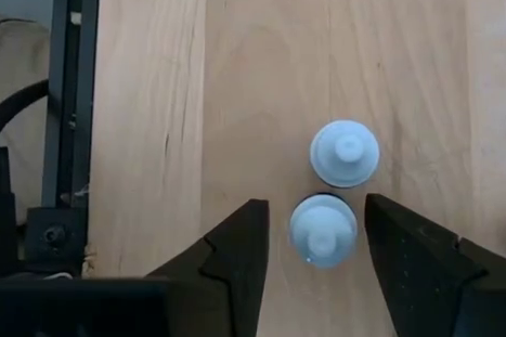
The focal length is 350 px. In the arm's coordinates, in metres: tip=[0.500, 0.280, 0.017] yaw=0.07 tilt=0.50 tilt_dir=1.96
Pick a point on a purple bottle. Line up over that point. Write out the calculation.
Purple bottle: at (323, 231)
Spot straight below the gripper: (318, 205)
Offset right in the picture ≈ 0.004 m
Offset up in the picture ≈ -0.004 m
Picture right, in the arm's axes = (cos(yaw), sin(yaw)) = (cos(0.07), sin(0.07)) = (0.998, 0.070)
Picture up, in the arm's axes = (-sin(yaw), cos(yaw)) = (-0.070, 0.998)
Move = offset right · picture right + offset up · picture up = 0.004 · (0.998, 0.070) + (-0.004) · (-0.070, 0.998) = (0.004, -0.004) m
Goal = tip + move = (0.500, 0.280) + (0.004, -0.004) = (0.504, 0.276) m
Length of the move = √(0.004² + (-0.004)²) = 0.006 m
Already lined up (within 0.02 m)? 0.006 < 0.02, so yes
